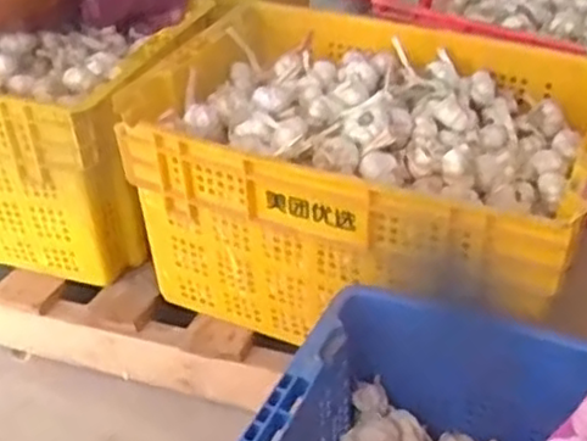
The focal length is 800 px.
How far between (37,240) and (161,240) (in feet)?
0.691

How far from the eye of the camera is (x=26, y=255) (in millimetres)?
1187

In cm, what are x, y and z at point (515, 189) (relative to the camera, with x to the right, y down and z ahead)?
(24.4, -3.4, 88.2)

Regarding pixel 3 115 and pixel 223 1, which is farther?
pixel 223 1

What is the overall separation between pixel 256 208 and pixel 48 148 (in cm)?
29.4

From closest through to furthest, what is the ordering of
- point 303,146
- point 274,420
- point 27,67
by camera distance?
point 274,420 < point 303,146 < point 27,67

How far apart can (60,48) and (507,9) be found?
64.7cm

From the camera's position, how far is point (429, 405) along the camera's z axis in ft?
2.984

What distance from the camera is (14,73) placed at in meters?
1.121

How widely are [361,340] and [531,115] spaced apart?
14.70 inches

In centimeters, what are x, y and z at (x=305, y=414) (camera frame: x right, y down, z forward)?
(1.1, 19.1, 78.5)

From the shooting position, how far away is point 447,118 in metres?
0.977

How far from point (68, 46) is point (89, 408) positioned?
509 millimetres

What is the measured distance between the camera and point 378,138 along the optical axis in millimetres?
933

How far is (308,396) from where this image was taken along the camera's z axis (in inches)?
30.90

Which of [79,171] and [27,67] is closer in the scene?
[79,171]

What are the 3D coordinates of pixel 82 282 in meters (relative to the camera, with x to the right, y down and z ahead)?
(-0.307, 0.090, 1.173)

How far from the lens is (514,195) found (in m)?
0.888

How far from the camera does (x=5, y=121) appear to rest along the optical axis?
3.358 ft

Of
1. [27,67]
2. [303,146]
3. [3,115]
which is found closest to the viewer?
[303,146]

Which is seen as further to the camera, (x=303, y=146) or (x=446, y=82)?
(x=446, y=82)

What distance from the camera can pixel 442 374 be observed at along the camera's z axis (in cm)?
88.1

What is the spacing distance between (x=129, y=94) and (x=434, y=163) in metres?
0.384
